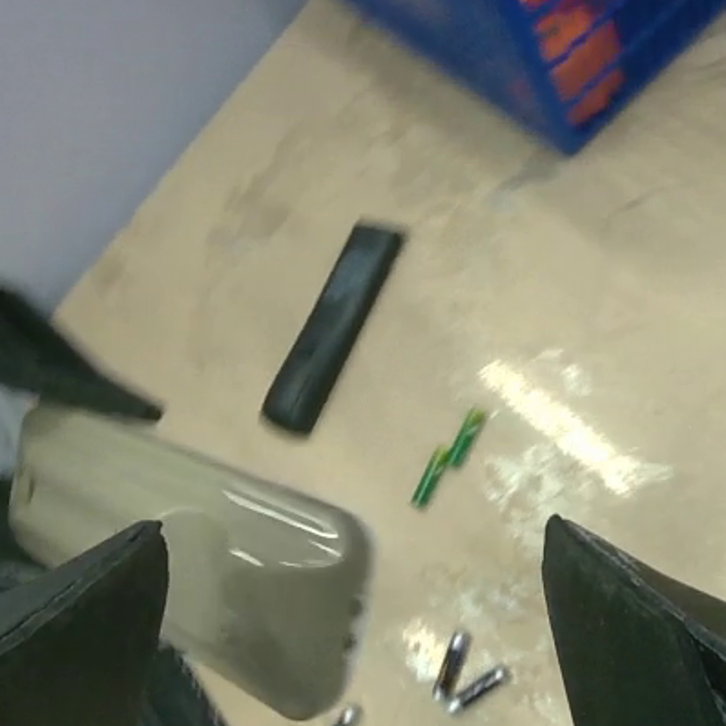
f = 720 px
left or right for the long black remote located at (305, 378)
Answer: Left.
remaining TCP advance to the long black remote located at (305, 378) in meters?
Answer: About 0.308 metres.
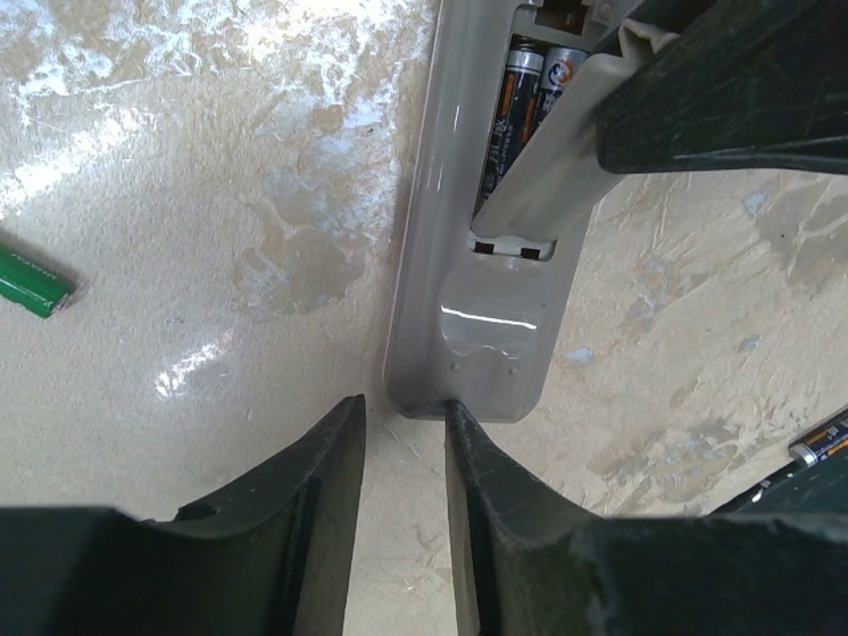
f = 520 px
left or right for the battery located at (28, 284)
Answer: Left.
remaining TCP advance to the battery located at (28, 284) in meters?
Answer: About 0.009 metres.
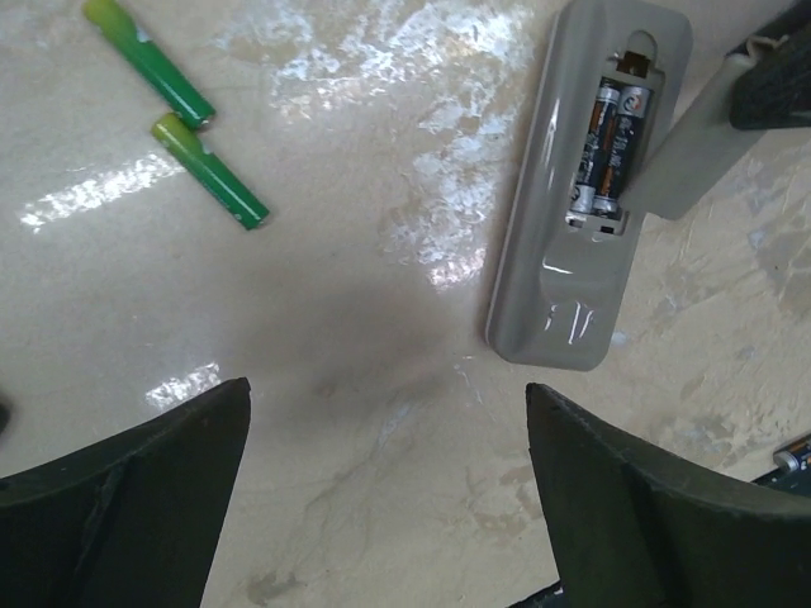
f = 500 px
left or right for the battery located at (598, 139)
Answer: Right.
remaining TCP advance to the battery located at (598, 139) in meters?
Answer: About 0.074 metres.
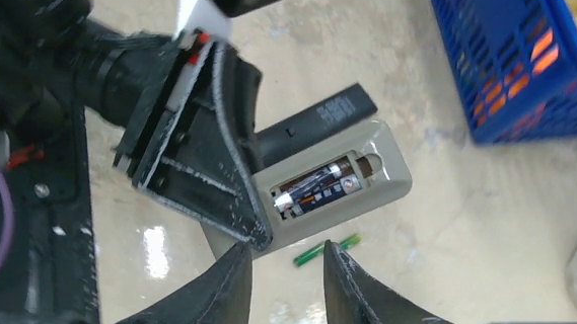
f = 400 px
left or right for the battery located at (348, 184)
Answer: Right.
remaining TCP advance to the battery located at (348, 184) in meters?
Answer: About 0.069 metres.
